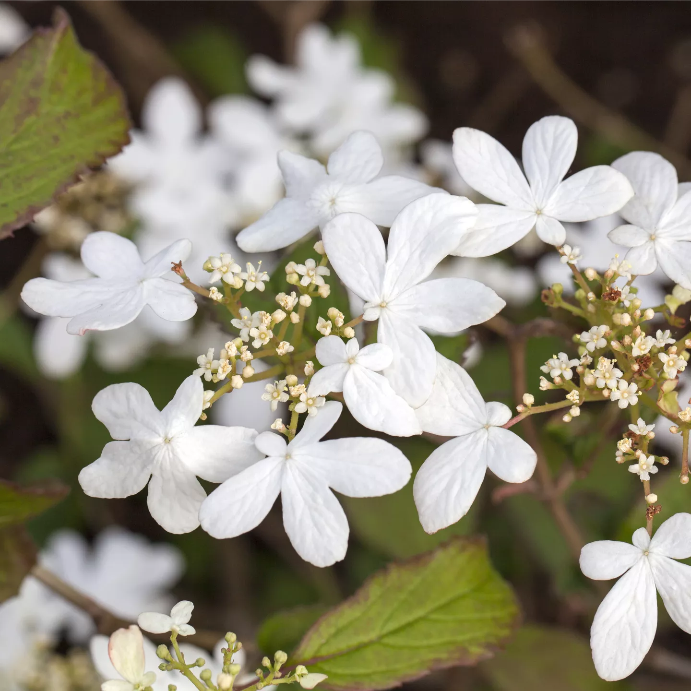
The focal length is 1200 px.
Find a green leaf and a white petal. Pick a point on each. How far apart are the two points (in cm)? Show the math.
Green leaf: pixel (287, 628), depth ≈ 26.9 cm
White petal: pixel (625, 624), depth ≈ 21.5 cm
Offset in the image plane ≈ 6.4 cm
Depth offset = 26.9 - 21.5 = 5.4 cm
Distance = √(offset in the image plane² + depth offset²) = √(6.4² + 5.4²) = 8.4 cm
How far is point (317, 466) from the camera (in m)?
0.214
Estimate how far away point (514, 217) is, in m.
0.229
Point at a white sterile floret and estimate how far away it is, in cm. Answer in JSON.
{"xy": [409, 283], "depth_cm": 21.9}
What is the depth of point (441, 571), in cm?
25.1
